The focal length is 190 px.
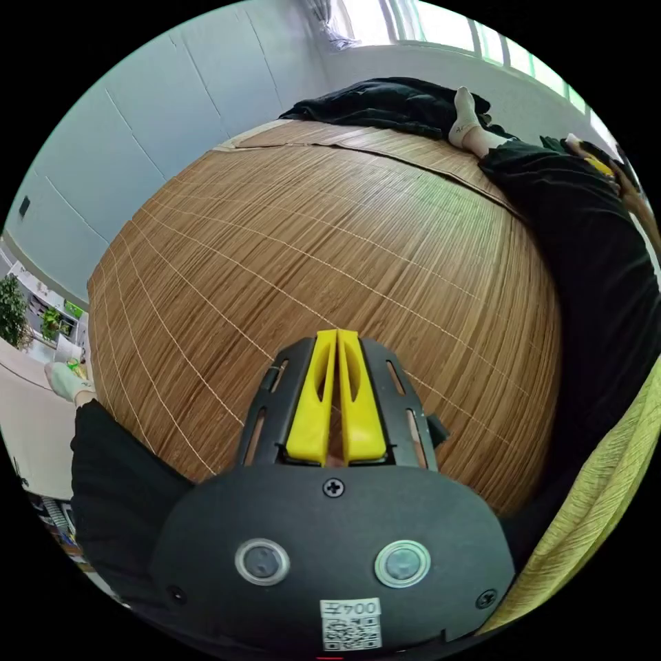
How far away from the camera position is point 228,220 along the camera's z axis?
16.05 inches

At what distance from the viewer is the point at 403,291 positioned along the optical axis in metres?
0.291

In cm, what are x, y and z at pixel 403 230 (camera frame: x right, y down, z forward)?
(13.2, -20.6, 33.1)

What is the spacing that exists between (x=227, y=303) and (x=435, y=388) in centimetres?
36.7

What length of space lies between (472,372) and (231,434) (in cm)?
36.9

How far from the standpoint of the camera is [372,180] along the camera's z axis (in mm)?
398

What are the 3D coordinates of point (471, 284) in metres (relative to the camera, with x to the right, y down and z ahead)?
(0.238, -0.091, 0.283)

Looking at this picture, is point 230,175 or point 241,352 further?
point 230,175

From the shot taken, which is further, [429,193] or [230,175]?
[230,175]

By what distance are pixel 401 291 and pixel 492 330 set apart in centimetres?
16.9

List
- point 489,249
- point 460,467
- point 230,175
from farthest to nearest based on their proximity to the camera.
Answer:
point 230,175, point 489,249, point 460,467

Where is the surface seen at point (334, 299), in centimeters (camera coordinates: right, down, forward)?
(-0.1, -5.7, 29.7)

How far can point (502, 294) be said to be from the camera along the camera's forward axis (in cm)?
27.2

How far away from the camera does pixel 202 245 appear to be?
390 mm

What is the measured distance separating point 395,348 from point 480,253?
0.276 metres

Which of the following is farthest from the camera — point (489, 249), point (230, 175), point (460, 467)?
point (230, 175)

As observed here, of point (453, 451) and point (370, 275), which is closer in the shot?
point (453, 451)

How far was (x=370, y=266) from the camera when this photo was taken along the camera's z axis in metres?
0.310

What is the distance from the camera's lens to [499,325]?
25.7cm

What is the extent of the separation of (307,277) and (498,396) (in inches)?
14.43

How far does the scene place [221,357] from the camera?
0.931 ft

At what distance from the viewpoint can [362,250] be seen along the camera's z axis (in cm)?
32.2

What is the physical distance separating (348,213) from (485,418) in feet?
1.467
